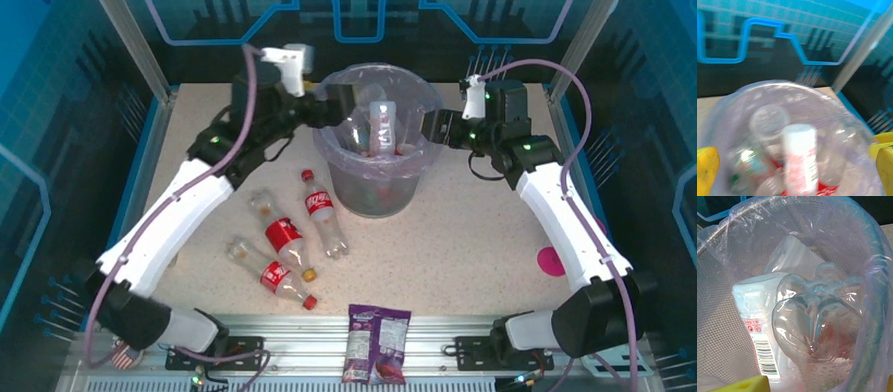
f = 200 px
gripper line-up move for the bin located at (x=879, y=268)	1.1 in right; 1.8 in up.
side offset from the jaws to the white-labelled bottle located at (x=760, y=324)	2.3 in left.
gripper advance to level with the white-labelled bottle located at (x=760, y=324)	3.2 in.
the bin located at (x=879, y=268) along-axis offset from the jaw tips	1.5 in.
